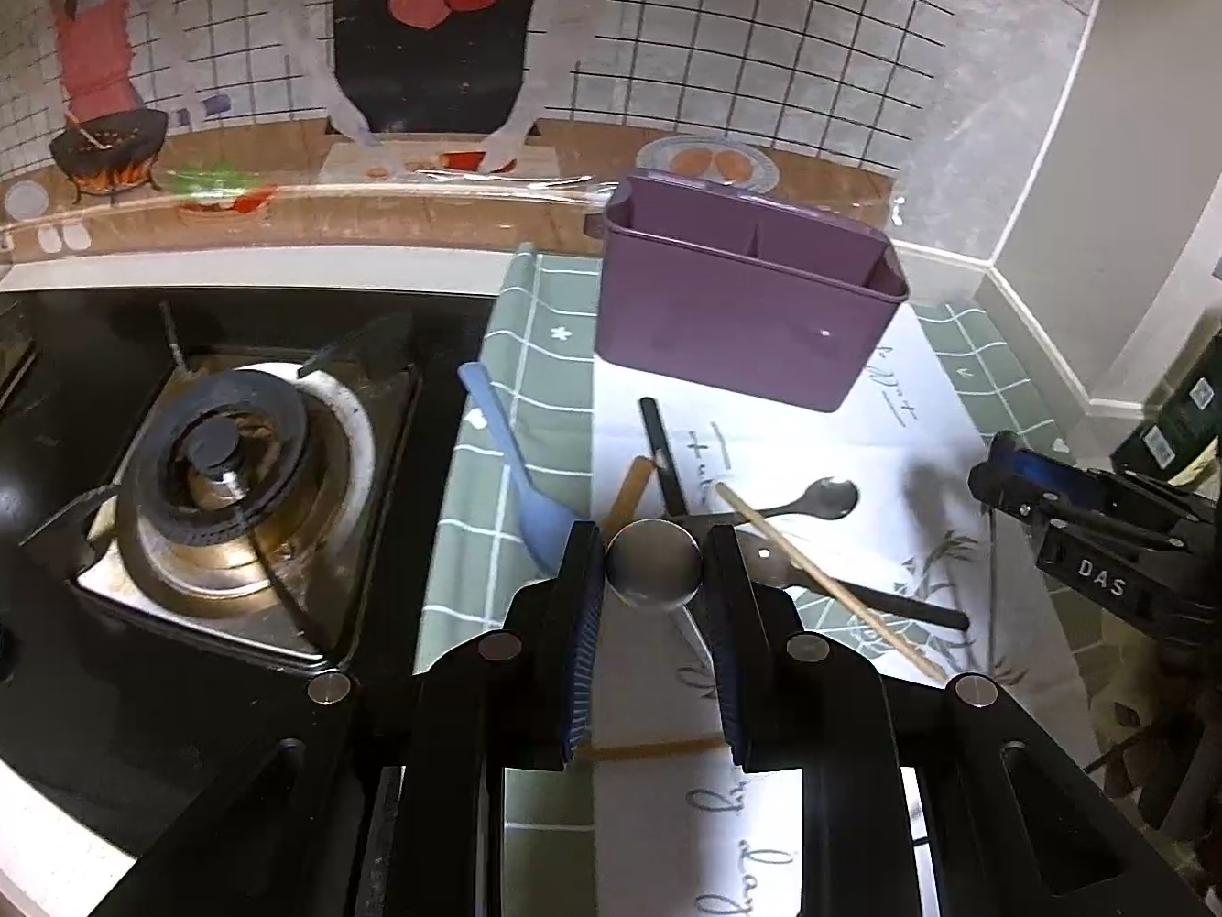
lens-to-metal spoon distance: 4.6 inches.
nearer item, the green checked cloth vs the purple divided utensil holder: The green checked cloth.
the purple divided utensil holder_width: 6.9 inches.
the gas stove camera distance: 9.0 inches.
